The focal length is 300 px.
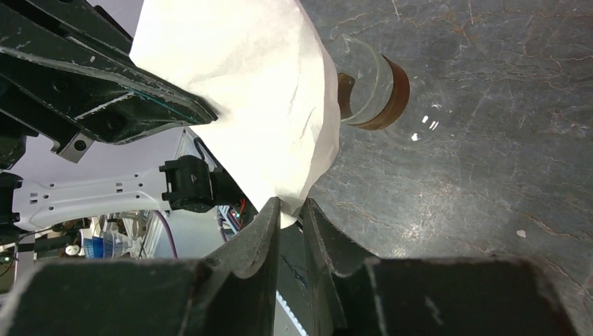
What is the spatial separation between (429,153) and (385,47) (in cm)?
15.1

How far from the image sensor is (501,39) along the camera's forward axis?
29.2 cm

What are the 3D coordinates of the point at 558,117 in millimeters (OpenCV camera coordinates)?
(228, -44, 258)

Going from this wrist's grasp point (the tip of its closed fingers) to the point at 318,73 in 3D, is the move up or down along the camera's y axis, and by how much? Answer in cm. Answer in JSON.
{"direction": "up", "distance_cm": 5.4}

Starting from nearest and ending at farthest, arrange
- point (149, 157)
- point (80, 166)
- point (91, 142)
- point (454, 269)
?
1. point (454, 269)
2. point (91, 142)
3. point (80, 166)
4. point (149, 157)

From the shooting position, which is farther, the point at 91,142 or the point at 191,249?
the point at 191,249

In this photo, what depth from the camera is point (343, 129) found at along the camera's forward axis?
42.4 centimetres

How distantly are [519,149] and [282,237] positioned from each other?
1.126 feet

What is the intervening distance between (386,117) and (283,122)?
17.5 cm

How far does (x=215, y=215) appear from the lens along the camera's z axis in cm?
65.8

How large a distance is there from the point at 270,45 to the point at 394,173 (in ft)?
0.961

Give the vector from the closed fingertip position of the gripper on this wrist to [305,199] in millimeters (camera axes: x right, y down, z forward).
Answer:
(7, -3, -12)

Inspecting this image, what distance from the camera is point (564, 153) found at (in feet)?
0.834

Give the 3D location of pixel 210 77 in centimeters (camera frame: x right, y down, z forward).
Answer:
(-3.3, -3.6, 11.8)

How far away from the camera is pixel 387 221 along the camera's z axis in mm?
368

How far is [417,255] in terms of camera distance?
0.339 meters

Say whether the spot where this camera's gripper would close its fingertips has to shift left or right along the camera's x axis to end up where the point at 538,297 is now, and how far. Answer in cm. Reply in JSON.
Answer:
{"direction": "right", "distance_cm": 2.8}

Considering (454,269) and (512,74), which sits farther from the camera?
(512,74)

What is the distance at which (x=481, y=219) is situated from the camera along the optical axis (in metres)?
0.296

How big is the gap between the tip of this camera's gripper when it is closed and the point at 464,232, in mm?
239

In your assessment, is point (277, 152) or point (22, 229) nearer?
point (277, 152)

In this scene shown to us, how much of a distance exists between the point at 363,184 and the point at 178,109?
0.300 metres

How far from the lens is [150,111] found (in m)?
0.151

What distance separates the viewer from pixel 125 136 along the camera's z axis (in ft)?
0.555

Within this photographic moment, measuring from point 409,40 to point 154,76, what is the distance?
12.85 inches

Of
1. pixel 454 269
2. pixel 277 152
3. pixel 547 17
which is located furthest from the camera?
pixel 547 17

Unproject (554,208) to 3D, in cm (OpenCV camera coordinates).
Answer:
(22.3, 3.5, 25.7)
